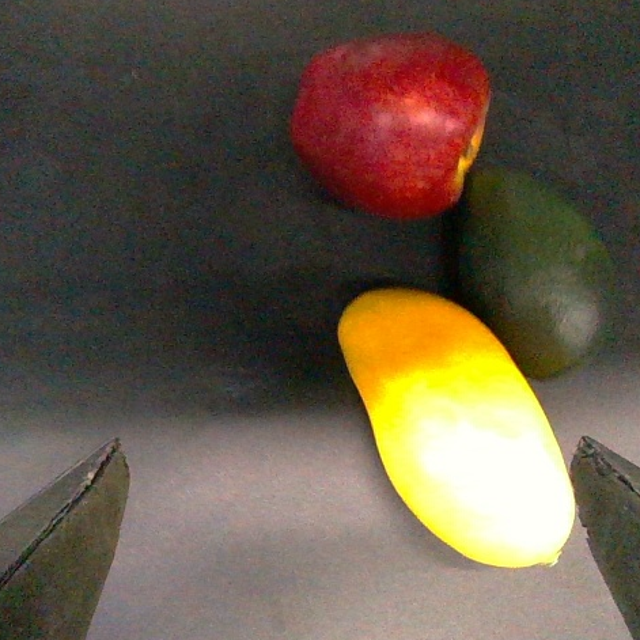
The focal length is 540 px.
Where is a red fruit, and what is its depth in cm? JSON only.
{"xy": [389, 120], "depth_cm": 21.1}
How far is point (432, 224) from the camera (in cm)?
25.5
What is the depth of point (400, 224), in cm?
25.6
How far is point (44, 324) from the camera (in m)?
0.252
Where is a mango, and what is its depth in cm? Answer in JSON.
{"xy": [470, 453], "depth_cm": 18.6}
